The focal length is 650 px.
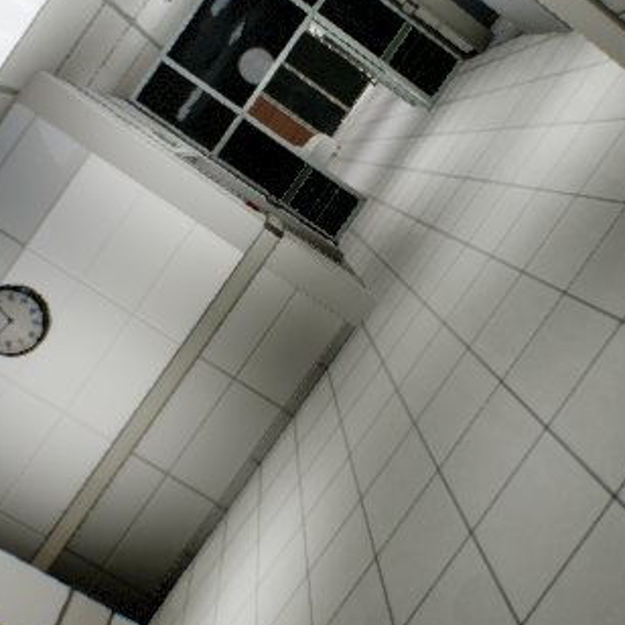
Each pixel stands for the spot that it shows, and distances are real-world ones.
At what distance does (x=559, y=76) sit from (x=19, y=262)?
4.49 m

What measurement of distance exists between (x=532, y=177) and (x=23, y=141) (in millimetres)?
3876

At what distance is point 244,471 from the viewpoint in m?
5.89

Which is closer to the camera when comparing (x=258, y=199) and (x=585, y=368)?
(x=585, y=368)

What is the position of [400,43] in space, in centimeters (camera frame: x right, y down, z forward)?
(118, -359, 815)

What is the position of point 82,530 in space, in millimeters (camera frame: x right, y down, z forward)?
(-1928, 1782, 5943)

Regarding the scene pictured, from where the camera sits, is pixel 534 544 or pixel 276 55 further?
pixel 276 55

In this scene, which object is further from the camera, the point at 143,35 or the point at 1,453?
the point at 143,35

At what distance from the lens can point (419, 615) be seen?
2.67 m

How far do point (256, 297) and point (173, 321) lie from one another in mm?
714

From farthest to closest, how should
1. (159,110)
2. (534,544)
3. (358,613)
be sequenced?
(159,110), (358,613), (534,544)

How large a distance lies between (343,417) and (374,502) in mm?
1169

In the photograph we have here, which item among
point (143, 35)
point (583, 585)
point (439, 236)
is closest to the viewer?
point (583, 585)

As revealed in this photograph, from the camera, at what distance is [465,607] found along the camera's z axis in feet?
8.02

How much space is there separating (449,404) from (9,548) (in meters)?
4.37

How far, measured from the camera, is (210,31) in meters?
7.99

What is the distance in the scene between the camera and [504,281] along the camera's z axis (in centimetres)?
357

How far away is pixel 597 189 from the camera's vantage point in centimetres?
318

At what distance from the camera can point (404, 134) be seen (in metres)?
9.06

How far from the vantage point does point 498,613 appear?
7.48 feet

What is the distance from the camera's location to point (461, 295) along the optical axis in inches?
157

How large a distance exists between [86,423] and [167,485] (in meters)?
0.87

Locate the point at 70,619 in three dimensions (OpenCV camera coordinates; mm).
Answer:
(-822, 1024, 2457)
